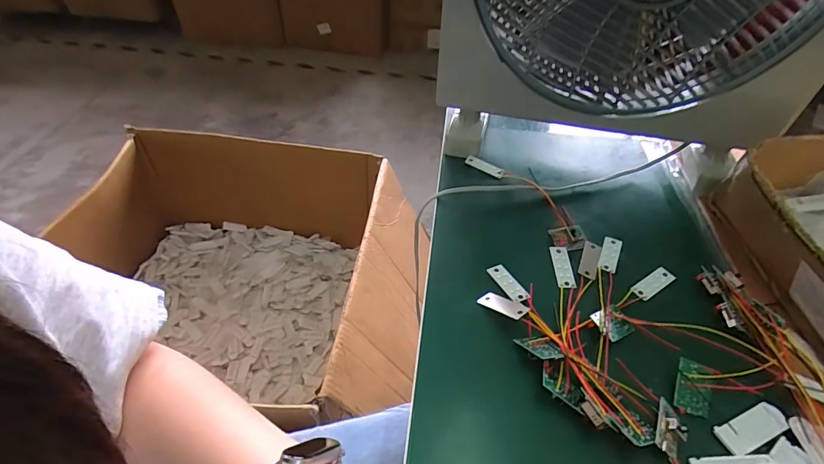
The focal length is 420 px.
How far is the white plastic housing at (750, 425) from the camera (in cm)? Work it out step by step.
Opposite edges: (723, 444), (782, 413)
Actual span ≈ 4.7 cm
Span in pixels = √((782 - 723)² + (444 - 413)²) = 67 px
Distance = focal length × actual span / span in pixels = 420 × 4.7 / 67 = 29.5 cm
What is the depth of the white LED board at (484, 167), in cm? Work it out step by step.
Opposite edges: (466, 158), (504, 176)
Actual span ≈ 4.8 cm
Span in pixels = √((504 - 466)² + (176 - 158)²) = 42 px
Distance = focal length × actual span / span in pixels = 420 × 4.8 / 42 = 48.0 cm
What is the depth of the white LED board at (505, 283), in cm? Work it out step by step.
Opposite edges: (491, 267), (524, 301)
Actual span ≈ 4.2 cm
Span in pixels = √((524 - 491)² + (301 - 267)²) = 47 px
Distance = focal length × actual span / span in pixels = 420 × 4.2 / 47 = 37.5 cm
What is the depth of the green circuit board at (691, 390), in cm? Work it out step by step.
Opposite edges: (697, 362), (689, 414)
Actual span ≈ 3.8 cm
Span in pixels = √((697 - 689)² + (414 - 362)²) = 53 px
Distance = focal length × actual span / span in pixels = 420 × 3.8 / 53 = 30.1 cm
